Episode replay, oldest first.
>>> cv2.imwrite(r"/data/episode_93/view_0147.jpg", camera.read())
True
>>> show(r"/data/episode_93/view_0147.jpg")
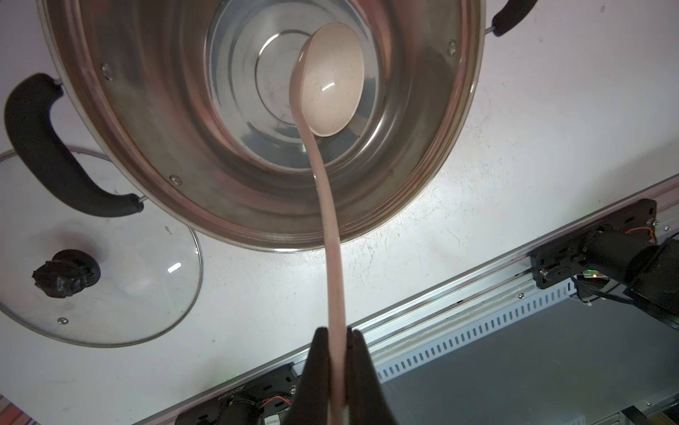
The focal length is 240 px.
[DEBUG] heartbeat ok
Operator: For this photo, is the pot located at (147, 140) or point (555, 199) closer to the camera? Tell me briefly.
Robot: Should be the pot located at (147, 140).
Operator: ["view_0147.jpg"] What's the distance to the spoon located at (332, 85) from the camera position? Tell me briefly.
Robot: Maybe 22.0 centimetres.
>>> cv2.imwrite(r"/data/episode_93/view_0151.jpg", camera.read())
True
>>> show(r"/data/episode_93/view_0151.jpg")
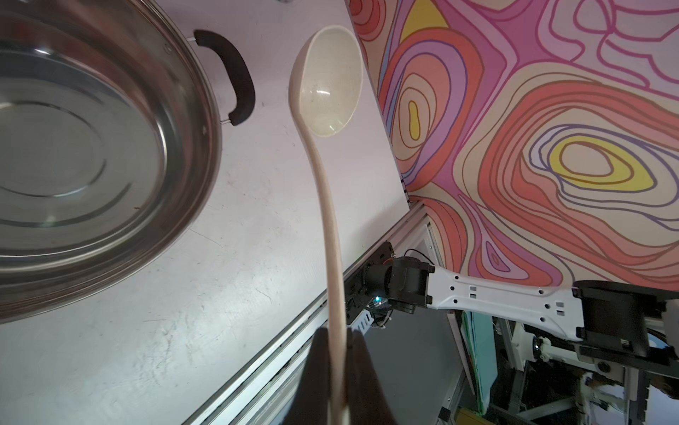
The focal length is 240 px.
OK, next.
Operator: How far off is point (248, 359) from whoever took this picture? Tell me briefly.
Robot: It's 34.6 centimetres away.
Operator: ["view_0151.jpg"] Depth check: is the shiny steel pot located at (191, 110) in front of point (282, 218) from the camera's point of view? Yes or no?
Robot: Yes.
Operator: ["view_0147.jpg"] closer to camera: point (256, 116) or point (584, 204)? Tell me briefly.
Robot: Point (256, 116), it seems.
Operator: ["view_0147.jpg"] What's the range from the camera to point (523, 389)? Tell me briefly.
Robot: Roughly 46.4 centimetres from the viewpoint.
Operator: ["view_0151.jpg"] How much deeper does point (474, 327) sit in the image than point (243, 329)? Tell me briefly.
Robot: Point (474, 327) is farther by 42.2 centimetres.
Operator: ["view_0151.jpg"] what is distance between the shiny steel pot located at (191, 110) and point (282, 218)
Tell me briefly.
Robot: 19.2 centimetres
